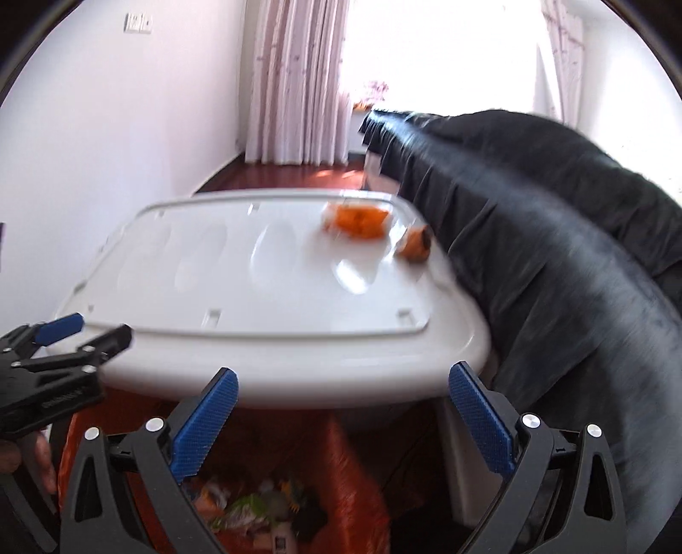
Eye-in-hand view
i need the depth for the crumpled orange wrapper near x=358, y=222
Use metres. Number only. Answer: 0.409
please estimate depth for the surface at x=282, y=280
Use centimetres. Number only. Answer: 33.2
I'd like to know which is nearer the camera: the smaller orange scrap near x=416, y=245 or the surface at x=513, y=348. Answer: surface at x=513, y=348
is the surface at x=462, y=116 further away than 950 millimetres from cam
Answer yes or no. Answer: No
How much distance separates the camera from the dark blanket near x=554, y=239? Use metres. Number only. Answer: 0.214
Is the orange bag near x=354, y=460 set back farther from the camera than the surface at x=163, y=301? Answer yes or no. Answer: No
